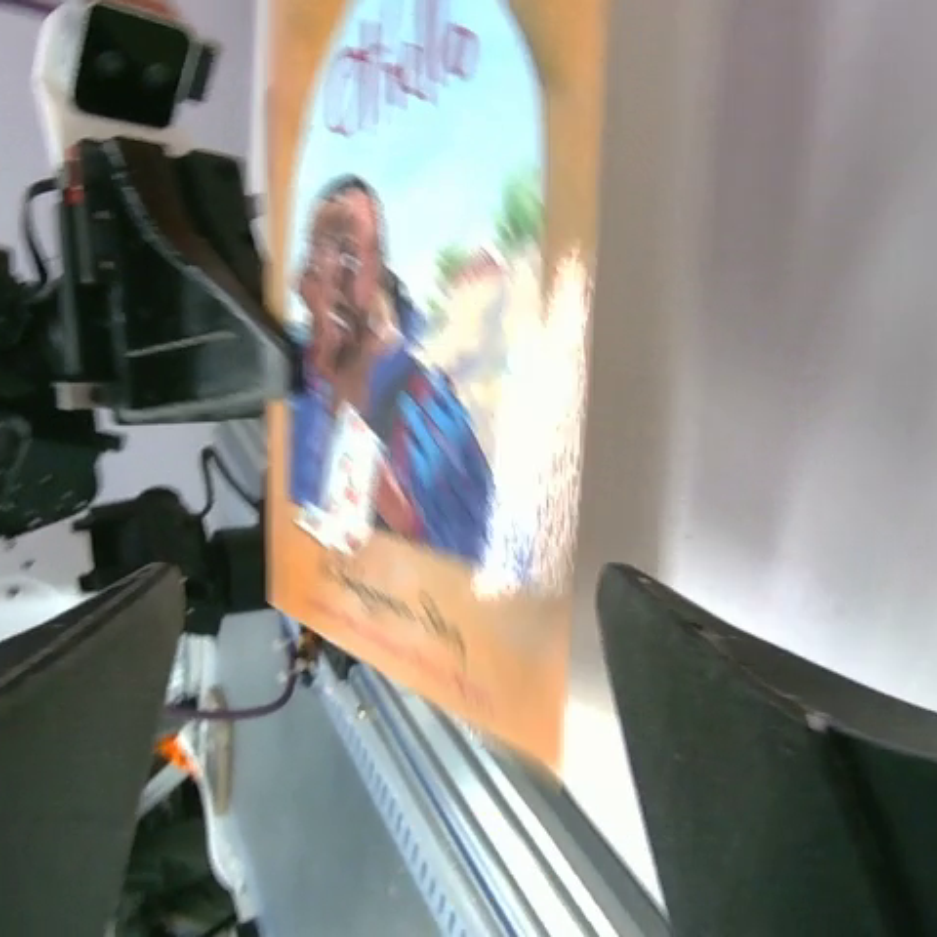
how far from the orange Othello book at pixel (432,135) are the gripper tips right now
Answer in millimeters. My estimate: 102 millimeters.
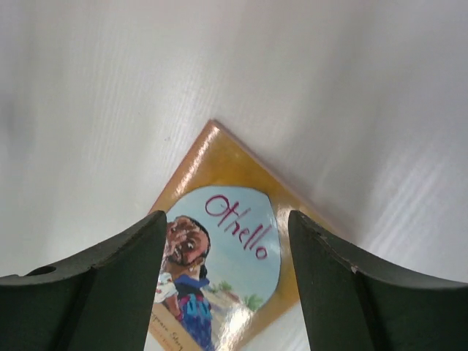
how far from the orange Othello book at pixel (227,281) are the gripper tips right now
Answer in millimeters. My estimate: 101 millimeters.
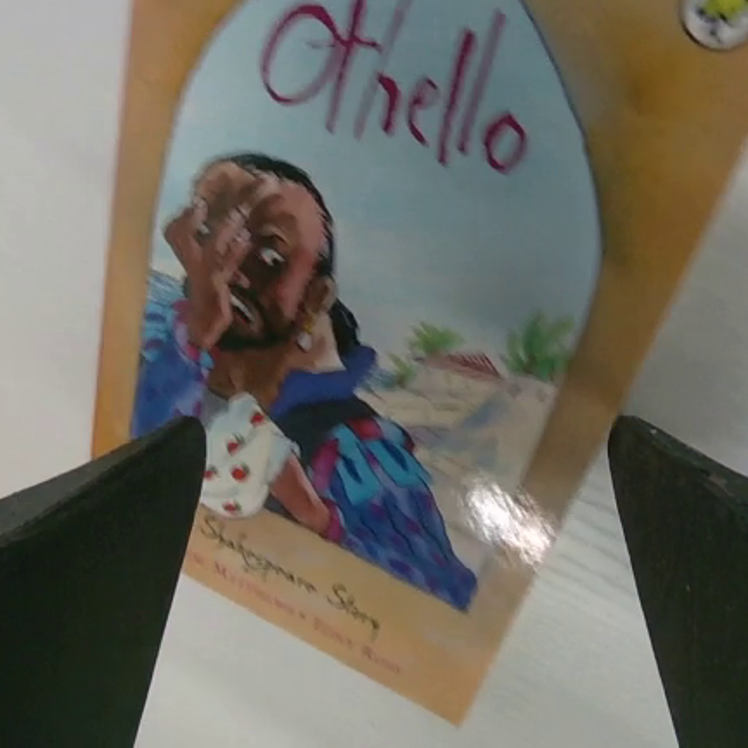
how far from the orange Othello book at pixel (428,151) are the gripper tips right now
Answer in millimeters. My estimate: 59 millimeters.
